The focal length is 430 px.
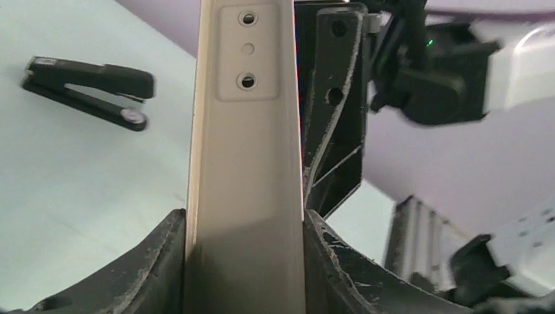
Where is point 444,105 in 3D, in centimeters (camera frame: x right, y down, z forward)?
(11.6, -3.6, 31.0)

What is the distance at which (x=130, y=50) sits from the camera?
0.68 meters

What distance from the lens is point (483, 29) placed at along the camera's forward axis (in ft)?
1.07

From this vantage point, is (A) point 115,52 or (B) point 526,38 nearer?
(B) point 526,38

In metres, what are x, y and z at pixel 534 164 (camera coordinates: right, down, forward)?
(0.414, 0.013, 0.719)

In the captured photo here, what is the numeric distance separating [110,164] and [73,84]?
11.1 cm

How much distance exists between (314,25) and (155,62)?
1.703 ft

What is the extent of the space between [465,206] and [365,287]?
0.78 meters

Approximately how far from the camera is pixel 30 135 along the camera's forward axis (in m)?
0.44

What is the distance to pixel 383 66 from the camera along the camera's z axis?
1.004 feet

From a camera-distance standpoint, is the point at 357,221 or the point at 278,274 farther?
the point at 357,221

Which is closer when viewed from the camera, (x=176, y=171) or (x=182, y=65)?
(x=176, y=171)

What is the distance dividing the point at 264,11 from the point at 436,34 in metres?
0.21

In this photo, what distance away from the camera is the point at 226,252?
0.12 m

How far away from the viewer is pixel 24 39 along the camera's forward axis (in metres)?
0.56

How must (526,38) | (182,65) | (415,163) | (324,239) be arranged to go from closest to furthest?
(324,239) → (526,38) → (182,65) → (415,163)

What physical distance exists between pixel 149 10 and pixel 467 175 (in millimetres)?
653

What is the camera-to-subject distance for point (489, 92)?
1.029ft

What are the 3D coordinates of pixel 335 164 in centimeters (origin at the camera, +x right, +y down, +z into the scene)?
(3.0, 0.4, 23.0)

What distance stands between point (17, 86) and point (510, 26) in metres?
0.50

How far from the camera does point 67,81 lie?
1.613 ft

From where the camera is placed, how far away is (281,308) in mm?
117

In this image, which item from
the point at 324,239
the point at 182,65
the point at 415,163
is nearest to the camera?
the point at 324,239
